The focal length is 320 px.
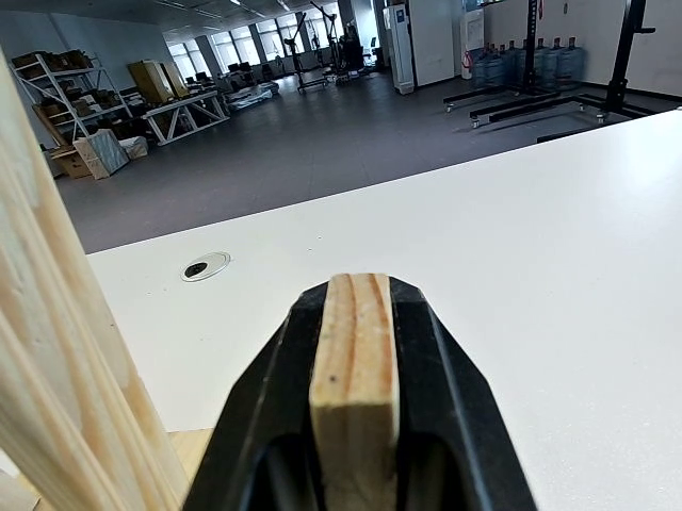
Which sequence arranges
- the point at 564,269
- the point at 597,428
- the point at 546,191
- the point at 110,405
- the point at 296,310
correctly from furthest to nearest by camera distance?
the point at 546,191 > the point at 564,269 > the point at 597,428 > the point at 110,405 > the point at 296,310

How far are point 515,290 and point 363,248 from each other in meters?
0.157

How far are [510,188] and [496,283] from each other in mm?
173

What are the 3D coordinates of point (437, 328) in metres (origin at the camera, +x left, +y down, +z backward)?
(-0.018, 0.012, -0.069)

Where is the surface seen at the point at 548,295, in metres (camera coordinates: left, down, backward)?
(-0.145, 0.019, -0.244)

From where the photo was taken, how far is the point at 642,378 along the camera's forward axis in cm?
18.1

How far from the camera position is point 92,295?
104mm

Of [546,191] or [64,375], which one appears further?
[546,191]

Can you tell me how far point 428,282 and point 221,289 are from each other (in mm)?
220

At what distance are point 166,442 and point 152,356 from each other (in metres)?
0.177

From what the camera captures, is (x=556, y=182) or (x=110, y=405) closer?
(x=110, y=405)

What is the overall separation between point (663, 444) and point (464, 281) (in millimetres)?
155

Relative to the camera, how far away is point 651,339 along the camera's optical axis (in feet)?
0.650

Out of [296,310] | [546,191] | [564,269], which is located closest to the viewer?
[296,310]

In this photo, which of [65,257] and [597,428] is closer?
[65,257]

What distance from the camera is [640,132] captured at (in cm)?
42.4

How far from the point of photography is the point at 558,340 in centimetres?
21.3

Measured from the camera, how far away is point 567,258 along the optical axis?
27.1 centimetres

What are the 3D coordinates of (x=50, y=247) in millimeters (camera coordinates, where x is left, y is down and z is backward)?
(86, -6, -91)

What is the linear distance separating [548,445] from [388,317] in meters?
0.154

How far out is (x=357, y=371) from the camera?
6.2 centimetres

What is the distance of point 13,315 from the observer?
8.1 cm

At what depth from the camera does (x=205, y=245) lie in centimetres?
44.9
